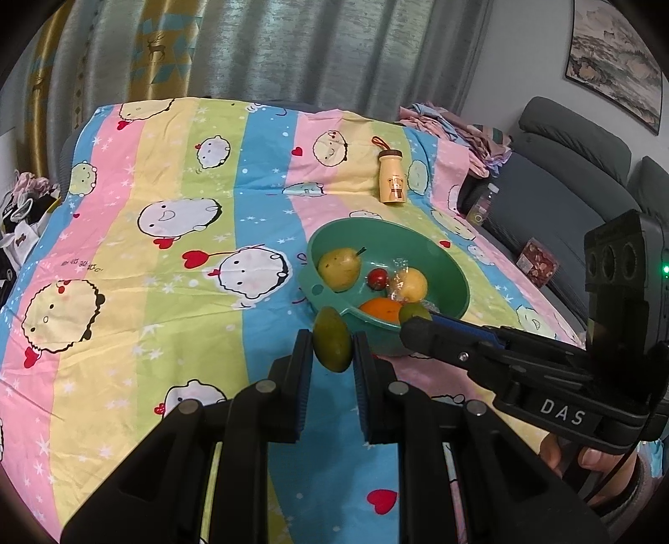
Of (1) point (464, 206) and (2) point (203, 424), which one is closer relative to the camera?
(2) point (203, 424)

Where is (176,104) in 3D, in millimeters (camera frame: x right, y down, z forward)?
(-371, -393, 413)

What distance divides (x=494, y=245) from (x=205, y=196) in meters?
0.83

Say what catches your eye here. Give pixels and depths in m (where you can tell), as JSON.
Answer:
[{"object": "green bowl", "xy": [417, 239], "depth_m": 0.373}, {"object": "grey sofa", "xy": [577, 167]}, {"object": "green mango", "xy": [333, 345], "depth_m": 0.111}, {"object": "striped cartoon bedsheet", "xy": [167, 259], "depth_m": 0.316}, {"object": "small yellow bottle", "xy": [390, 177], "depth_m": 0.602}]

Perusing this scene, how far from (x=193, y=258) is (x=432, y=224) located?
549mm

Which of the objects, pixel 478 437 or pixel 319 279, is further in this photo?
pixel 319 279

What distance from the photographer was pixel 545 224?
0.62 meters

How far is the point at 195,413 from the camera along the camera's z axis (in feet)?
0.20

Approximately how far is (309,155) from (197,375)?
514 millimetres

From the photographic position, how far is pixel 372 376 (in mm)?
86

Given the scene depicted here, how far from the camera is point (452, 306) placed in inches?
11.90

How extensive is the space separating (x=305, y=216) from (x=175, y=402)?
382mm

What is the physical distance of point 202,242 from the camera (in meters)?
0.36

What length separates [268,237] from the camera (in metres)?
0.41

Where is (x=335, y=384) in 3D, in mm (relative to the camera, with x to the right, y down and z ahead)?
(0, 111, 242)

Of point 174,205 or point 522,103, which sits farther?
point 522,103

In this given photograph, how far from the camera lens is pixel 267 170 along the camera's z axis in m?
0.55

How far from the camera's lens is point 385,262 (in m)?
0.40
